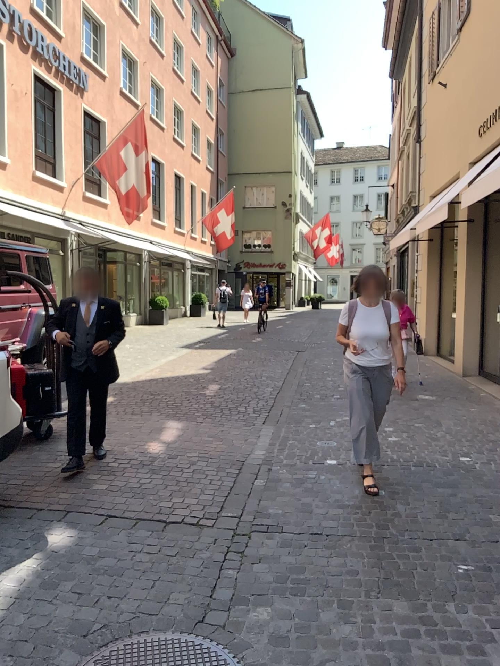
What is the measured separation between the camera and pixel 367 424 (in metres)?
4.48

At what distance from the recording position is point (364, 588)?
285 cm

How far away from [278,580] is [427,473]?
6.60 feet

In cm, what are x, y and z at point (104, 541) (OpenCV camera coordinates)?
(-88, 126, 333)

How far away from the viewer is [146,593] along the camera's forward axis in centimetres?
280

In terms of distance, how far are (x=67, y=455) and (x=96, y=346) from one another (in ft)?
3.05

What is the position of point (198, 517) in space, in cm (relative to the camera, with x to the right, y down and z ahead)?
(-35, 124, 371)

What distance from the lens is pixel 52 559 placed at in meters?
3.10

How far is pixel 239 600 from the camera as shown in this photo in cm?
276

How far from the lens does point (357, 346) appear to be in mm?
4410

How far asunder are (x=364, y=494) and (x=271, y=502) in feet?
2.32

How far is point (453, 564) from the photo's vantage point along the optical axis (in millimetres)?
3066

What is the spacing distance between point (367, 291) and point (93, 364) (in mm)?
2316

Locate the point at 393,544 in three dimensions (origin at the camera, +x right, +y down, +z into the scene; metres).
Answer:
(0.85, 1.27, 3.33)

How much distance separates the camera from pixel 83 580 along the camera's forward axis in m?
2.90

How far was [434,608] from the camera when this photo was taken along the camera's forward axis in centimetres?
266
